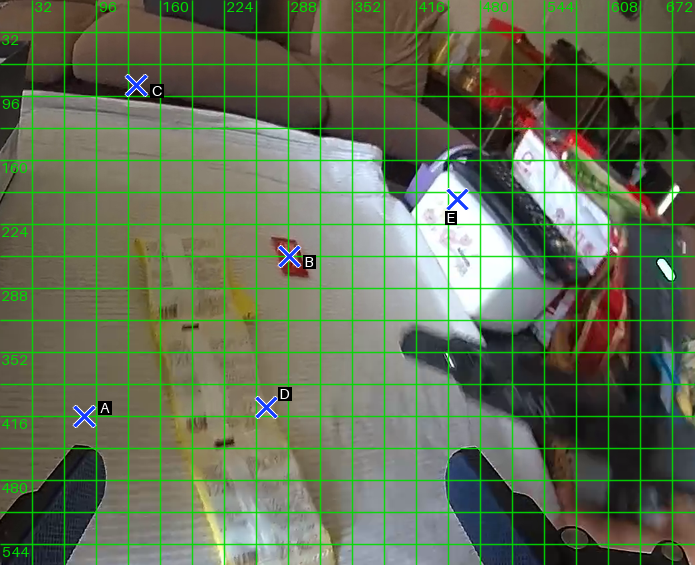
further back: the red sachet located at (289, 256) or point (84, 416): the red sachet located at (289, 256)
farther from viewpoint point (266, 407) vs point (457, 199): point (457, 199)
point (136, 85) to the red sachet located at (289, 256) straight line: 70.9 centimeters
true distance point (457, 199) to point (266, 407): 31.5 centimeters
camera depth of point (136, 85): 74.6 centimeters
